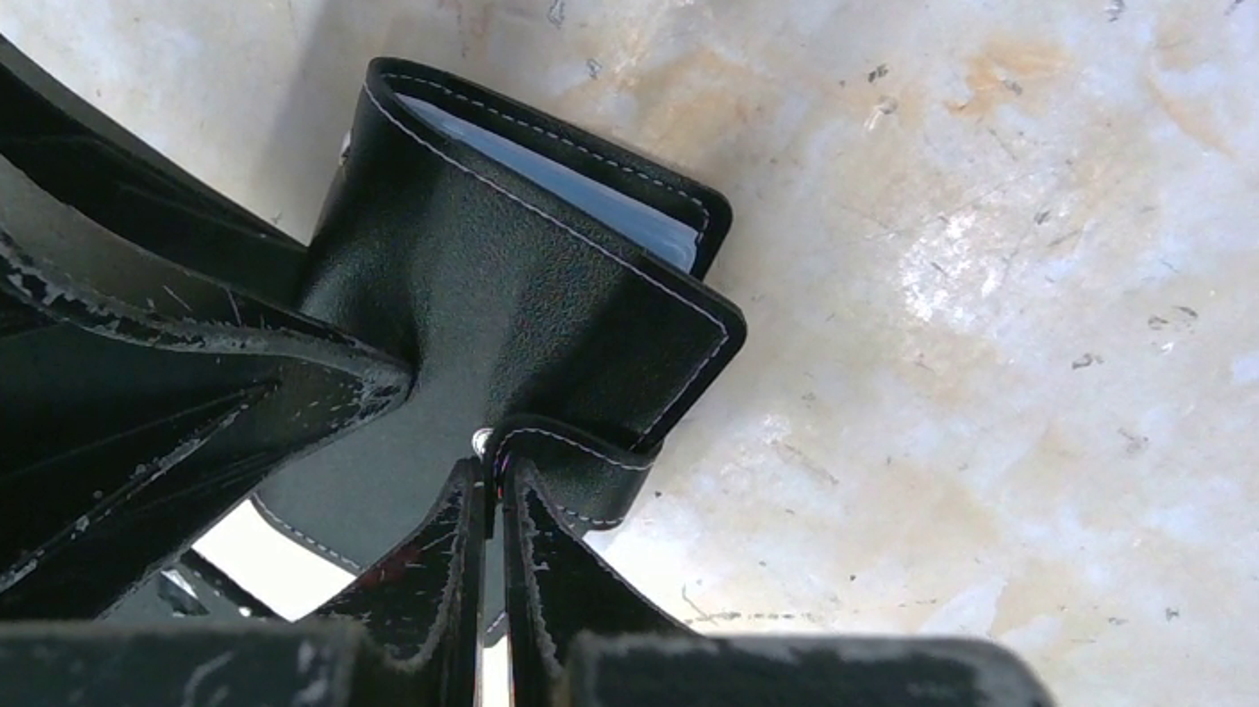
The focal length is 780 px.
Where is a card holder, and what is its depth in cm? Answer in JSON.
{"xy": [516, 245], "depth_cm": 13.4}
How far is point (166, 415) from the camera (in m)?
0.11
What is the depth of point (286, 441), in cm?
13.8
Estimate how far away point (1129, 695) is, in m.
0.15
